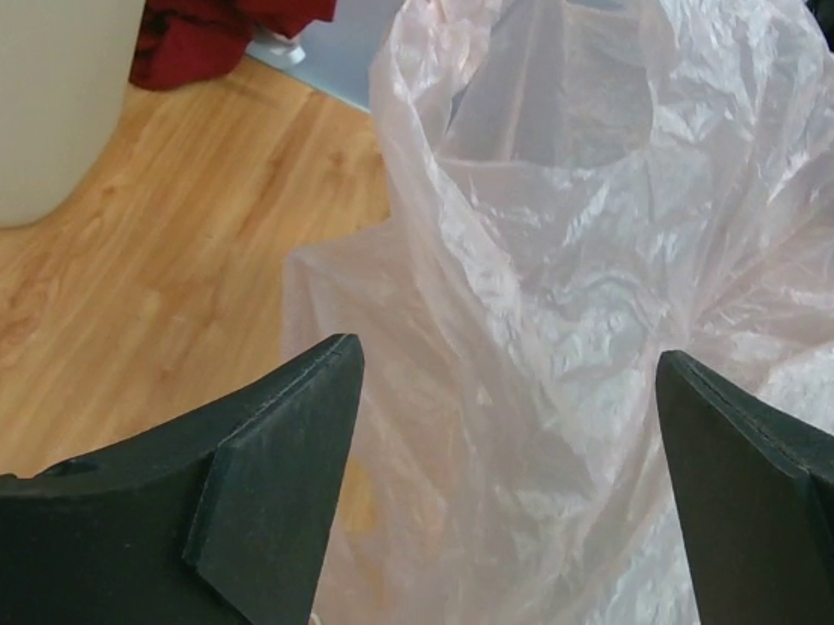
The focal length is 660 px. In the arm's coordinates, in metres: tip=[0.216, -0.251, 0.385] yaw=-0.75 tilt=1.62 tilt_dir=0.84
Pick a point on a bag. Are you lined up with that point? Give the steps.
Bag: at (654, 186)
Going straight down, the gripper lands: below the picture
Error right in the picture ≈ 0.049 m
Error up in the picture ≈ 0.077 m
Picture right, in the arm's axes = (cos(yaw), sin(yaw)) = (cos(-0.75), sin(-0.75)) = (0.732, -0.682)
Picture up, in the arm's axes = (-sin(yaw), cos(yaw)) = (0.682, 0.732)
Move = error right × picture right + error up × picture up = 0.049 × (0.732, -0.682) + 0.077 × (0.682, 0.732) = (0.088, 0.023) m
New position = tip + move = (0.216, -0.251) + (0.088, 0.023) = (0.304, -0.228) m
Distance to move = √(0.088² + 0.023²) = 0.091 m
Lined up (within 0.02 m)? 0.091 ≥ 0.02, so no
